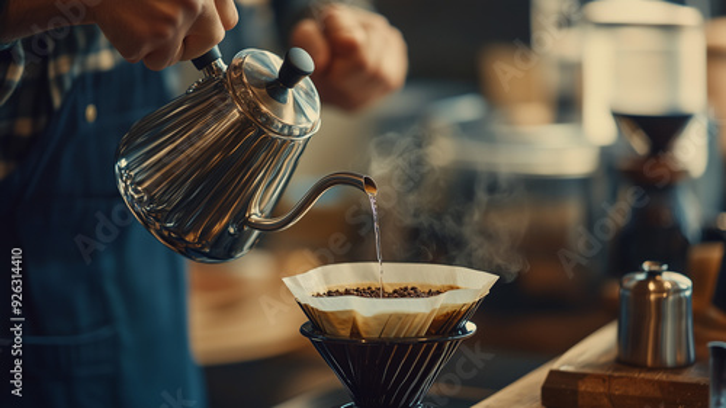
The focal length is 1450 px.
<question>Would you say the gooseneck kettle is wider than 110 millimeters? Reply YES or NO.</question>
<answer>YES</answer>
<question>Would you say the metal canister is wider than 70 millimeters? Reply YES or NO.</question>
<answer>NO</answer>
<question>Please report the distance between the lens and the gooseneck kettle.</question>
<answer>Roughly 974 millimeters.</answer>
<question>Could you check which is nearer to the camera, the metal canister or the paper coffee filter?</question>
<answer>The paper coffee filter, by the look of it.</answer>
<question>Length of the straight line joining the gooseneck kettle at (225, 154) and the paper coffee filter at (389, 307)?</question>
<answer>It's about 153 millimeters.</answer>
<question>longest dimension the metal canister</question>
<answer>Maybe 86 millimeters.</answer>
